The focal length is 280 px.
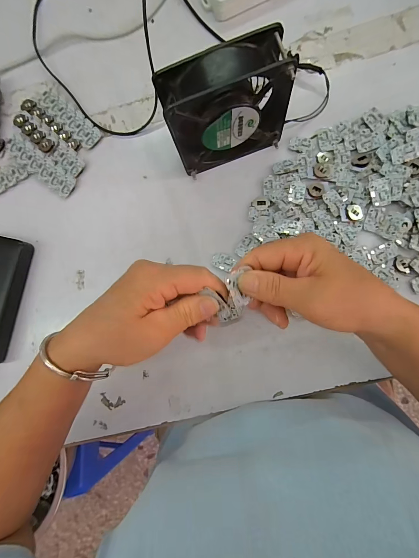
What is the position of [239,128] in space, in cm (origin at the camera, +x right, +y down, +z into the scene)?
(3.1, -15.6, 29.0)

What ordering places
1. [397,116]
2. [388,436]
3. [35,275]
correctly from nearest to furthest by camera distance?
1. [388,436]
2. [397,116]
3. [35,275]

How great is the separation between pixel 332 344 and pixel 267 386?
8.7cm

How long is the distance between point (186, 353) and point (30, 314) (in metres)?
0.21

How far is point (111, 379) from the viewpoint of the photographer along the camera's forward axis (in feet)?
1.11

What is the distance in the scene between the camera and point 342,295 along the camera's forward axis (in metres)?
0.19

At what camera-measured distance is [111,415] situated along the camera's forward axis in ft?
1.10

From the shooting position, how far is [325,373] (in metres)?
0.31

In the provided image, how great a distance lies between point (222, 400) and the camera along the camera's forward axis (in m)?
0.32

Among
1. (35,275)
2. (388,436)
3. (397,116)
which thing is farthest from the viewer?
(35,275)

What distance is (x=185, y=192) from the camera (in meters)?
0.35

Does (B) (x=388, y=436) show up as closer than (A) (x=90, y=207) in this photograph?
Yes

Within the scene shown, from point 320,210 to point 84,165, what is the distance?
30.4 centimetres

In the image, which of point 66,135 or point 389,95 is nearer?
point 389,95

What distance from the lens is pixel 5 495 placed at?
213 mm

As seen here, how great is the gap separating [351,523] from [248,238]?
0.26 metres

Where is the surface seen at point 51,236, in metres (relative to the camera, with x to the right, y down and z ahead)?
(-0.208, -0.056, 0.367)

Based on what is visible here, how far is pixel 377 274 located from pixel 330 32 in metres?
0.30

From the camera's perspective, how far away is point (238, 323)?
0.33m

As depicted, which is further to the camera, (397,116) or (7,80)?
(7,80)

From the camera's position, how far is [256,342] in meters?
0.33

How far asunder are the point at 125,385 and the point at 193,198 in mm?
243

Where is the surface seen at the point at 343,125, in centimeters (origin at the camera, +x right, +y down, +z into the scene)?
(15.8, -18.1, 32.9)
